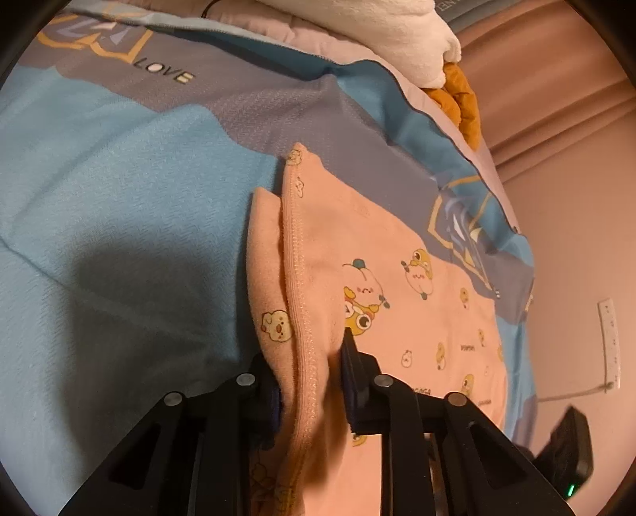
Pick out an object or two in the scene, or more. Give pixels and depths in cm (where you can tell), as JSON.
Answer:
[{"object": "power strip", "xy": [609, 341]}, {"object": "pink garment", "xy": [398, 286], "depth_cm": 17.4}]

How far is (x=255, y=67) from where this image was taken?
16.4cm

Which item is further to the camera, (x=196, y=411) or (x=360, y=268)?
(x=360, y=268)

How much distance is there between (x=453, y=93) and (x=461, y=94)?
0.060ft

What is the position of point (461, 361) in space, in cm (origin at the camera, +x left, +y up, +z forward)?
(-14.8, -9.1, 21.1)

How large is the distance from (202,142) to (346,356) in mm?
129

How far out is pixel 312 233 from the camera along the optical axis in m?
0.130

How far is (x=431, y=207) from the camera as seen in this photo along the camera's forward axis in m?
0.273

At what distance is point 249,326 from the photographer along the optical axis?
105 mm

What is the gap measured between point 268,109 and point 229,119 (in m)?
0.036

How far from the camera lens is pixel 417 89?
239 millimetres

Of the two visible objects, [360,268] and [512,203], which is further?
[512,203]

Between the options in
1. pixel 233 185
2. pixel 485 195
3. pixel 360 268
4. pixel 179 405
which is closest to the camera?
pixel 179 405

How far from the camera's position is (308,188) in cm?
14.4

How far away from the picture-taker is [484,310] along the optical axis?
0.292 m

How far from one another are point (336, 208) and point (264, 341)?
0.326 ft

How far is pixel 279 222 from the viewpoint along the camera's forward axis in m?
0.123

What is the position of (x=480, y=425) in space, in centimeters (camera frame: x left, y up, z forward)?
(-4.9, -4.6, 5.2)
